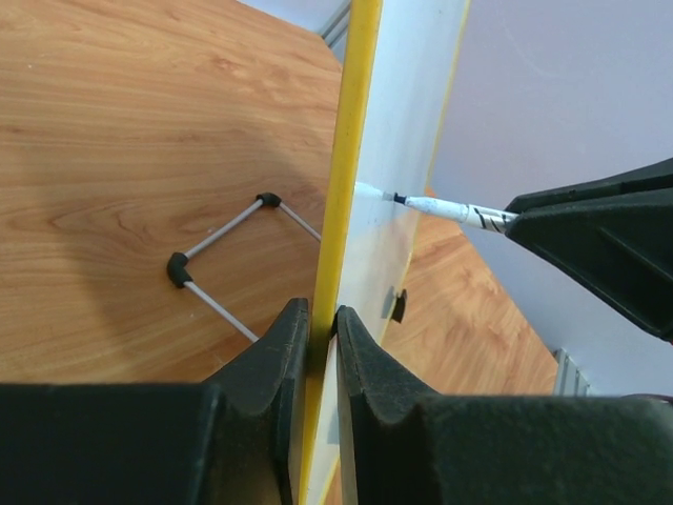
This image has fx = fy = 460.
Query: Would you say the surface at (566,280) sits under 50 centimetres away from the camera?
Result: no
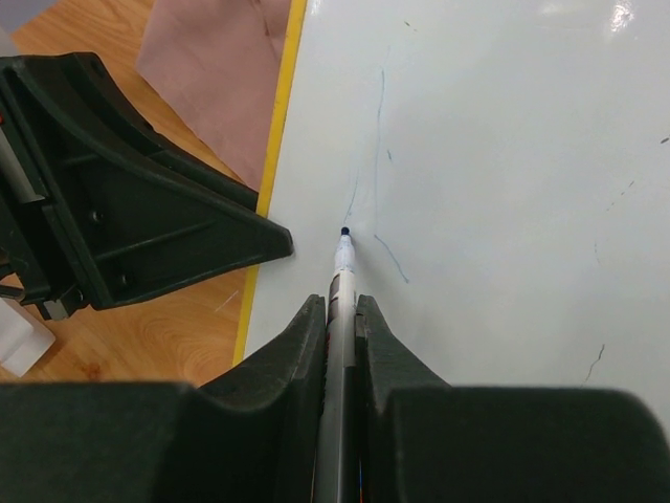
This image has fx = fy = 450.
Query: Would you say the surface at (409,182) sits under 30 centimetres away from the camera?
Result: yes
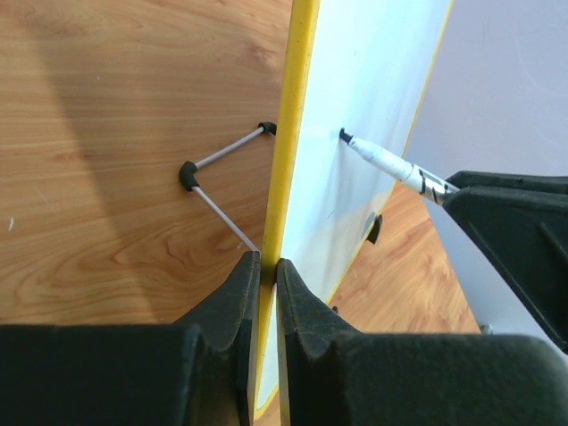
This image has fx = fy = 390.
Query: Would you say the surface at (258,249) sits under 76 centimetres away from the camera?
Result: yes
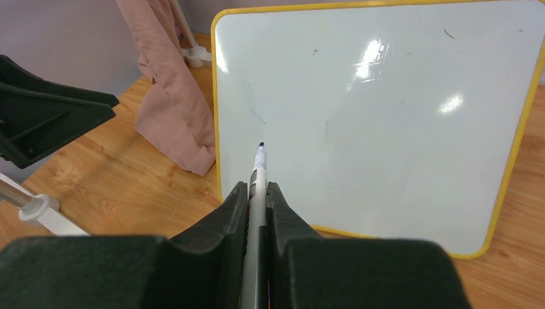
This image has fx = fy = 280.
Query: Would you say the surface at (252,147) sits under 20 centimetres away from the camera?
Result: no
